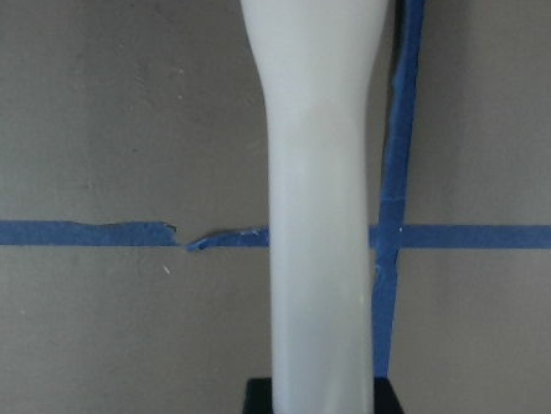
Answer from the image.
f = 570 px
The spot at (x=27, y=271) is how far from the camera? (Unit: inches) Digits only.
8.9

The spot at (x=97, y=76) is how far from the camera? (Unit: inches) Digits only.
8.0

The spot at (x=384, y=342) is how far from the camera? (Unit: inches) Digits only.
9.4

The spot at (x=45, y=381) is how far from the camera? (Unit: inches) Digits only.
9.5

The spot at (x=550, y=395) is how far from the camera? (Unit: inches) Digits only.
9.9

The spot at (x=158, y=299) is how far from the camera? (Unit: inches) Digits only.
9.1

